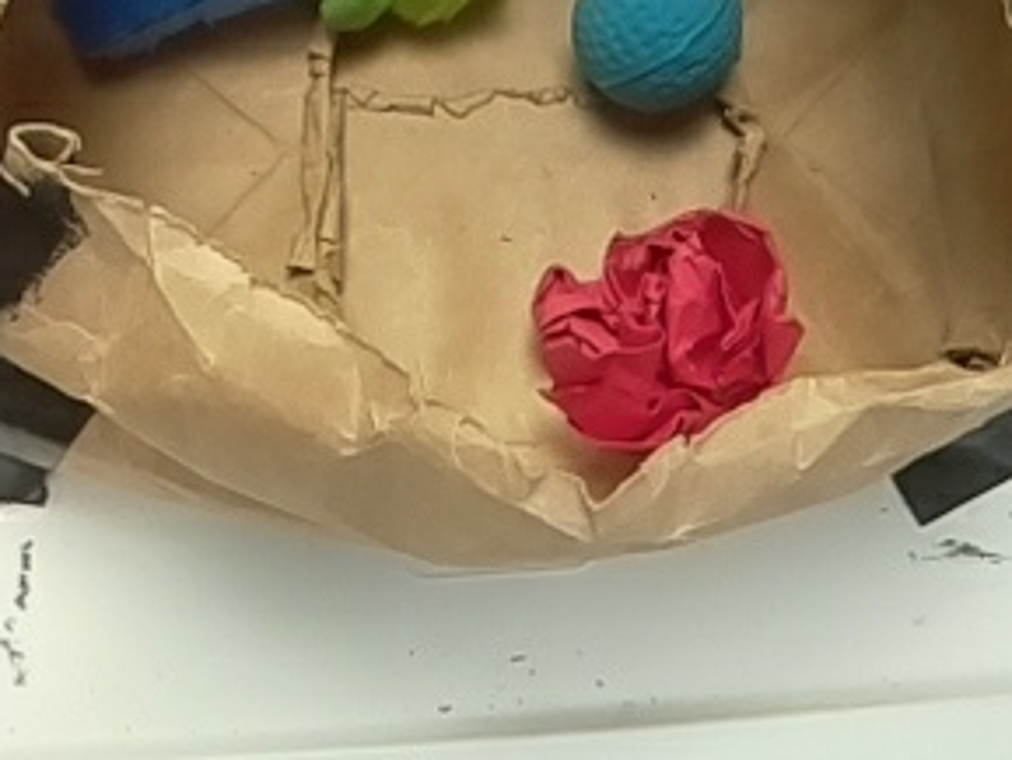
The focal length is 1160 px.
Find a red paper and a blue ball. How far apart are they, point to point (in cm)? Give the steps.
Red paper: at (681, 337), depth ≈ 25.6 cm
Blue ball: at (663, 5), depth ≈ 26.5 cm
Offset across the image ≈ 8.0 cm
Depth offset = 26.5 - 25.6 = 0.9 cm
Total distance = sqrt(offset across the image^2 + depth offset^2) = sqrt(8.0^2 + 0.9^2) = 8.1 cm
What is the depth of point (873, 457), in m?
0.174
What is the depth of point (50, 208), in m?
0.172
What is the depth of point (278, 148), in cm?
29.8
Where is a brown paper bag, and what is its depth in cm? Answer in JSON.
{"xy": [313, 208], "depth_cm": 28.8}
